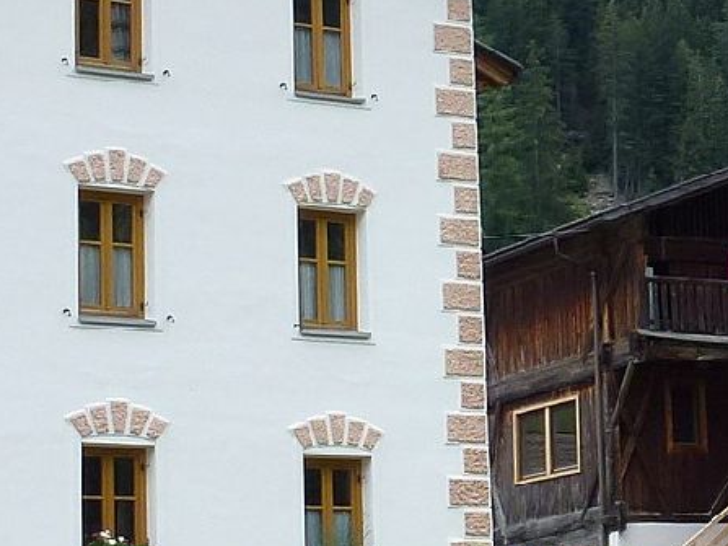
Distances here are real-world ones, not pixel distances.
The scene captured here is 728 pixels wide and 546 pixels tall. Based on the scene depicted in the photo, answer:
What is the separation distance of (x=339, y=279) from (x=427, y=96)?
6.51 ft

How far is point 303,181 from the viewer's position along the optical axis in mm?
30966

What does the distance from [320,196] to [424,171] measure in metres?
1.13

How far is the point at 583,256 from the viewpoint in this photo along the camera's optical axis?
42.1 m

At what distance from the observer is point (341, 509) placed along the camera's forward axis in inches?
1216

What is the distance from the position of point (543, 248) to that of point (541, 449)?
2881 millimetres

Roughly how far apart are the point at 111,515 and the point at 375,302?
3237 mm

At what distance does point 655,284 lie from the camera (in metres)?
40.9

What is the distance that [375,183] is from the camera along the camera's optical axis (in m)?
31.3

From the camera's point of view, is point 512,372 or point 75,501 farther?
point 512,372

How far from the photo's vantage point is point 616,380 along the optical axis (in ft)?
137

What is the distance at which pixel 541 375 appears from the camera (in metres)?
43.6

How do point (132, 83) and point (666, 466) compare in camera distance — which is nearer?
point (132, 83)

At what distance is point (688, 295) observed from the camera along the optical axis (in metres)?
41.0

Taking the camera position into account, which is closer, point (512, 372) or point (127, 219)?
point (127, 219)

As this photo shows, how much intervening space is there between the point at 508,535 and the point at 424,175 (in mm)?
14304

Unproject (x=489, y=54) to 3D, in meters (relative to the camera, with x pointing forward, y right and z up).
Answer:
(36.12, 1.35, 2.37)

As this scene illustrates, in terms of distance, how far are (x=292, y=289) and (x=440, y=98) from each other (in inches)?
98.5

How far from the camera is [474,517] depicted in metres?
31.2

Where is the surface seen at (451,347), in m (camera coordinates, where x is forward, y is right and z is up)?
(31.36, 0.82, -0.70)

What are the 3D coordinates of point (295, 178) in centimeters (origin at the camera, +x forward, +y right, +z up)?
(3096, -62, 87)
